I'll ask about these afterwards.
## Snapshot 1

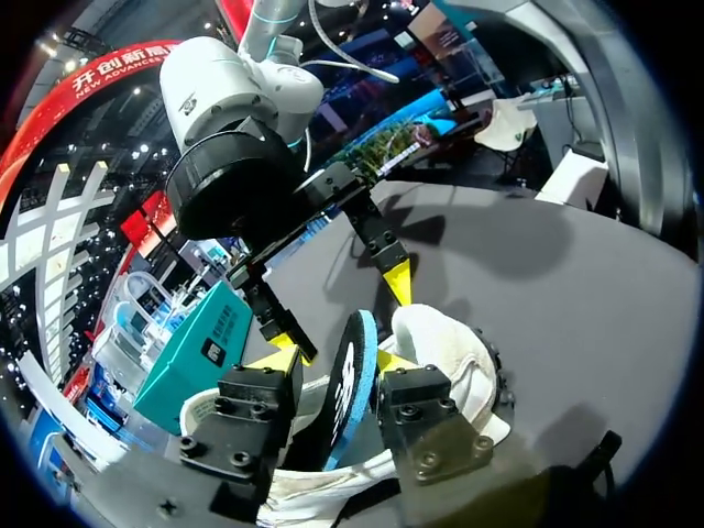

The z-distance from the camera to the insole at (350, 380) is 94 mm.
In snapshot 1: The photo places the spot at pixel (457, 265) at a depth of 274 mm.
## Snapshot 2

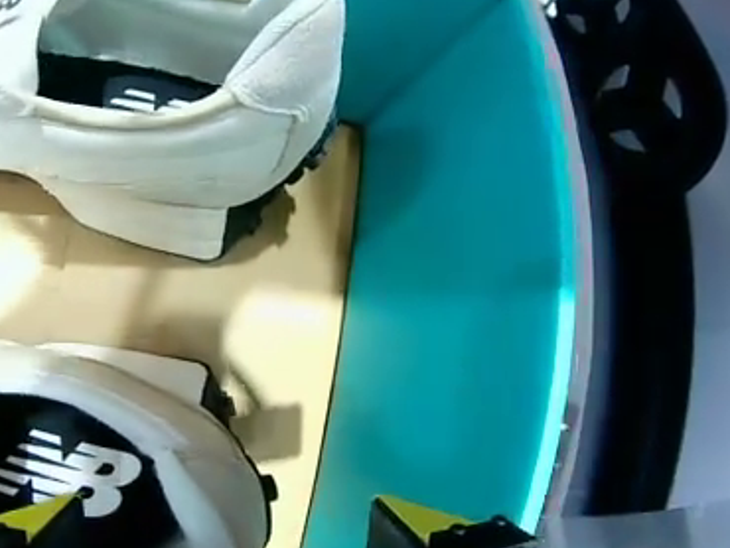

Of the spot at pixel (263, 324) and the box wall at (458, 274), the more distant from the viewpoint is the spot at pixel (263, 324).
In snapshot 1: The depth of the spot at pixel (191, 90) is 126 mm.
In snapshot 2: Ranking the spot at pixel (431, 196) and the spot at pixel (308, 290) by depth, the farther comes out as the spot at pixel (308, 290).
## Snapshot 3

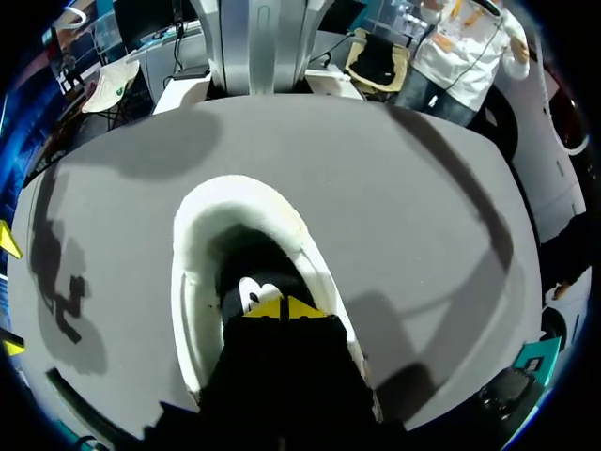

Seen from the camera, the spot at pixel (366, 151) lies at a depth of 235 mm.
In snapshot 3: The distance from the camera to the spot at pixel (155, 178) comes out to 187 mm.
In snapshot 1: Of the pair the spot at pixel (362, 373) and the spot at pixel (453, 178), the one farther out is the spot at pixel (453, 178).
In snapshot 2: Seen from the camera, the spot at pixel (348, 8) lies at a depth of 162 mm.
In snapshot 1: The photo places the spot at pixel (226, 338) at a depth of 476 mm.
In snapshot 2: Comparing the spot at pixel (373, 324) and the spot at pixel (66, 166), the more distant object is the spot at pixel (373, 324).
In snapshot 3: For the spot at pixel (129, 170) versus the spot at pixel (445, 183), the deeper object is the spot at pixel (445, 183).
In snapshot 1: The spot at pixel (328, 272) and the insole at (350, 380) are 446 mm apart.
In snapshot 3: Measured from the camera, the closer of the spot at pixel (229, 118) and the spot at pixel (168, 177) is the spot at pixel (168, 177).
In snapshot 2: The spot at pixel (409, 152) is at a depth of 201 mm.
